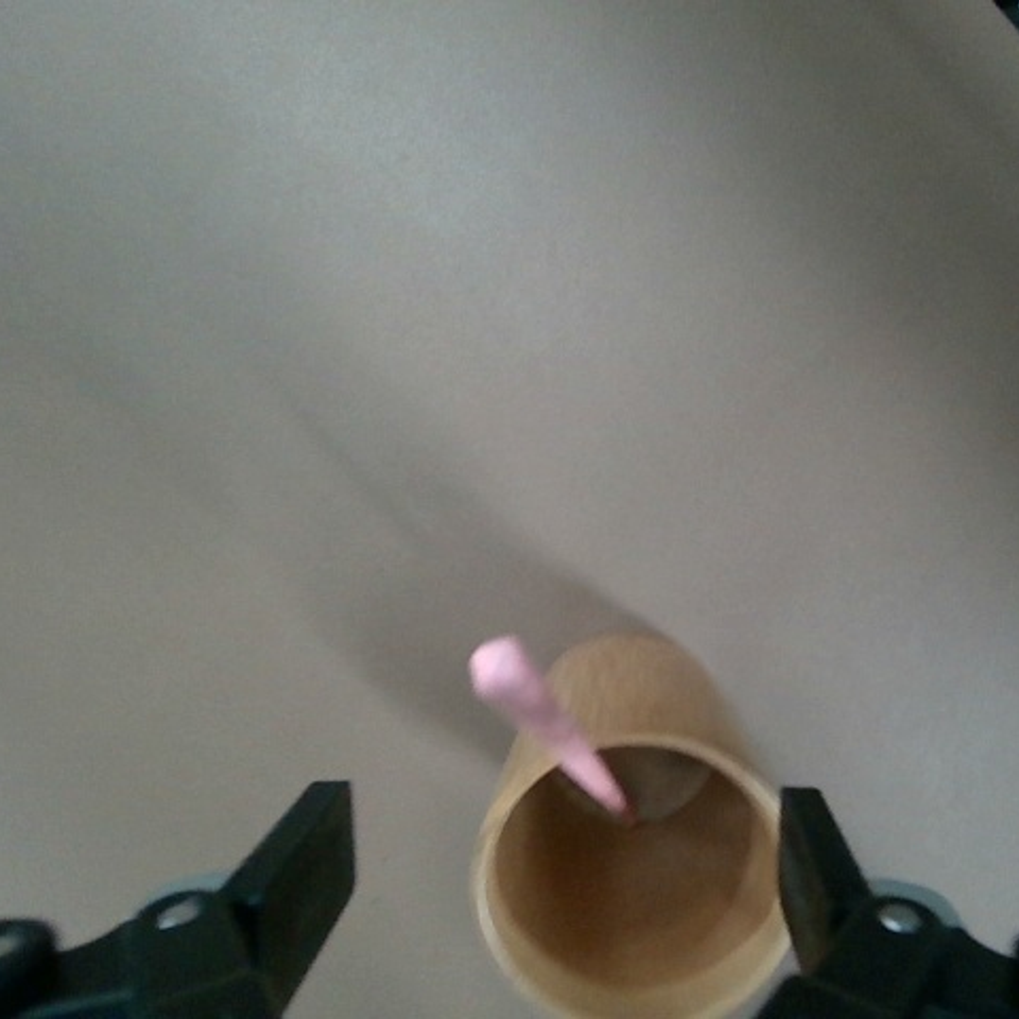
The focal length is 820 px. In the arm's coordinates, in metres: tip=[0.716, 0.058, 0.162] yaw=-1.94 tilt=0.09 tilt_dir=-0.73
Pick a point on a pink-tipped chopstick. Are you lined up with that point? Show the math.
Pink-tipped chopstick: pixel (548, 729)
Going straight down, the gripper lands at: (578, 724)
Error right in the picture ≈ -0.004 m
Error up in the picture ≈ 0.021 m
Picture right, in the arm's axes = (cos(yaw), sin(yaw)) = (cos(-1.94), sin(-1.94)) = (-0.361, -0.933)
Picture up, in the arm's axes = (-sin(yaw), cos(yaw)) = (0.933, -0.361)
Move = error right × picture right + error up × picture up = -0.004 × (-0.361, -0.933) + 0.021 × (0.933, -0.361) = (0.021, -0.004) m
Goal = tip + move = (0.716, 0.058) + (0.021, -0.004) = (0.737, 0.054) m
Distance to move = √(0.021² + (-0.004)²) = 0.021 m
Lined up (within 0.02 m)? 0.021 ≥ 0.02, so no
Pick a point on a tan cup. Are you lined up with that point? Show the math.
Tan cup: pixel (627, 903)
Going straight down, the gripper lands at: (578, 724)
Error right in the picture ≈ 0.013 m
Error up in the picture ≈ -0.068 m
Picture right, in the arm's axes = (cos(yaw), sin(yaw)) = (cos(-1.94), sin(-1.94)) = (-0.361, -0.933)
Picture up, in the arm's axes = (-sin(yaw), cos(yaw)) = (0.933, -0.361)
Move = error right × picture right + error up × picture up = 0.013 × (-0.361, -0.933) + (-0.068) × (0.933, -0.361) = (-0.068, 0.012) m
Goal = tip + move = (0.716, 0.058) + (-0.068, 0.012) = (0.648, 0.070) m
Distance to move = √((-0.068)² + 0.012²) = 0.069 m
Lined up (within 0.02 m)? 0.069 ≥ 0.02, so no
